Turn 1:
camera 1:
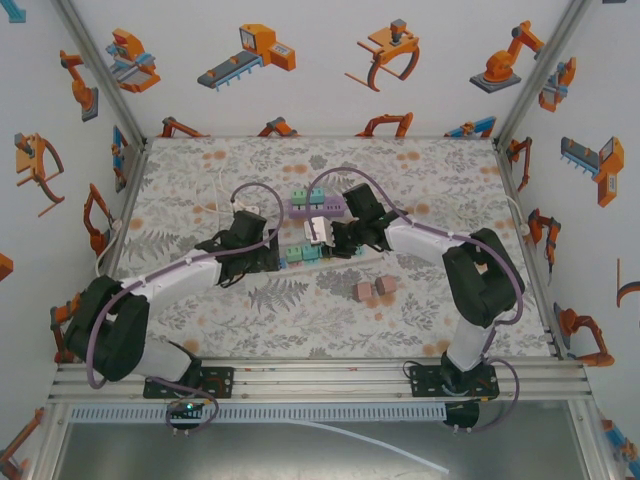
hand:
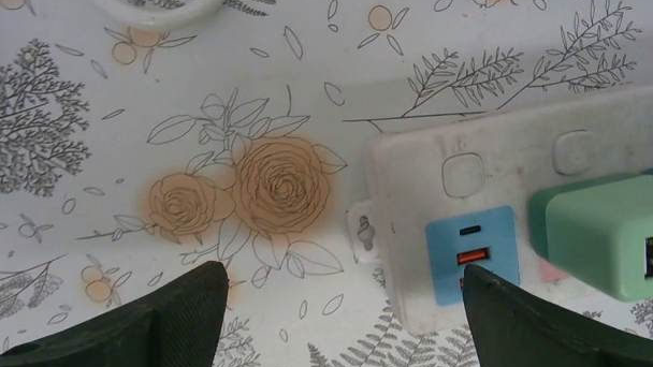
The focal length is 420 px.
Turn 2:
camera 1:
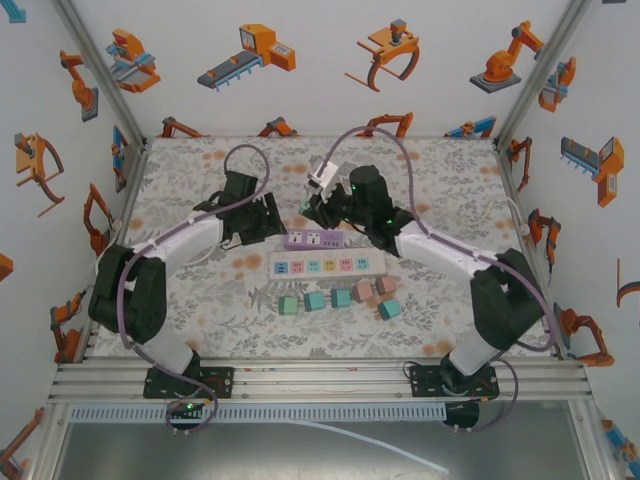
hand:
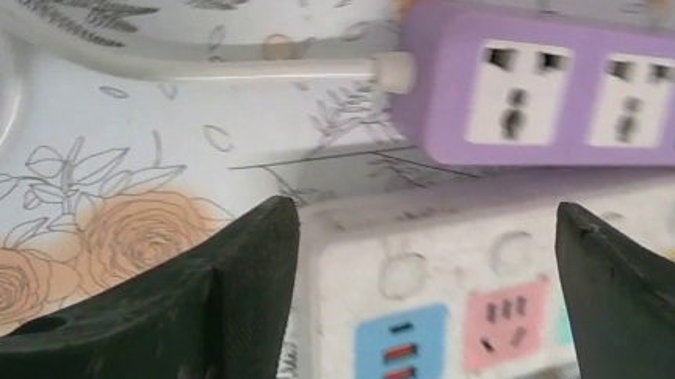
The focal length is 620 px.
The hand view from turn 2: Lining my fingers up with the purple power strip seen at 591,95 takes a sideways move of 2 inches right.
